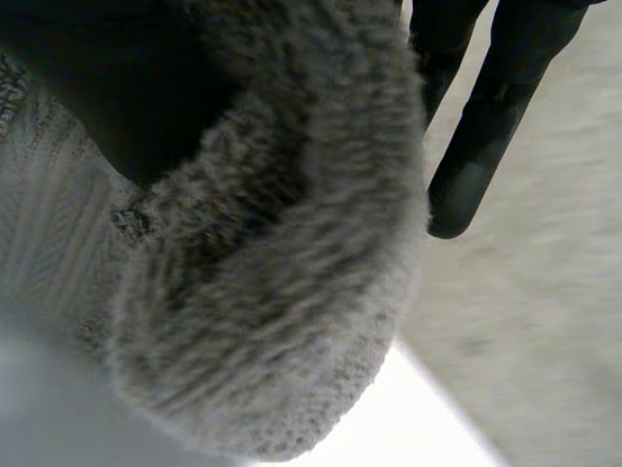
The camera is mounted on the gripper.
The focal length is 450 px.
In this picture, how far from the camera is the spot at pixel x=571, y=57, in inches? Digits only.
21.8

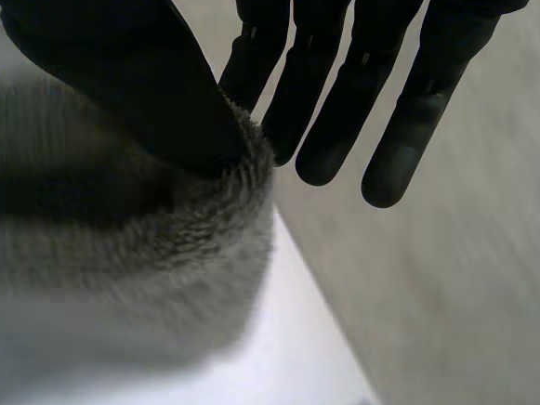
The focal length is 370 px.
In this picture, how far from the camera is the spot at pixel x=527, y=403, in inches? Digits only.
21.9

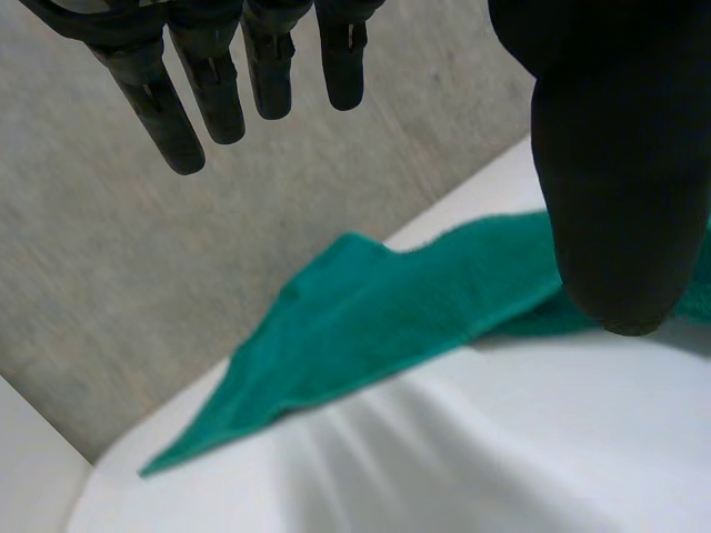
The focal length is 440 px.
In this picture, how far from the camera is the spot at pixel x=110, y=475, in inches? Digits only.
17.7

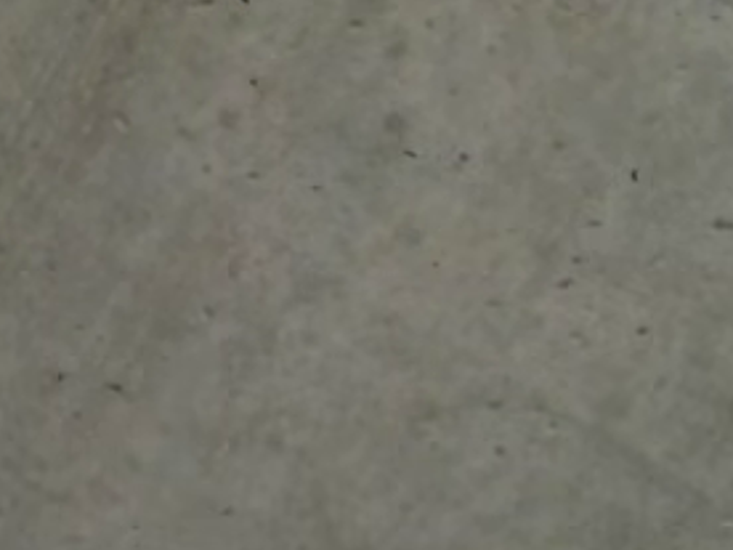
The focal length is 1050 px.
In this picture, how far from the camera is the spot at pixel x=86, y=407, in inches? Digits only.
26.2

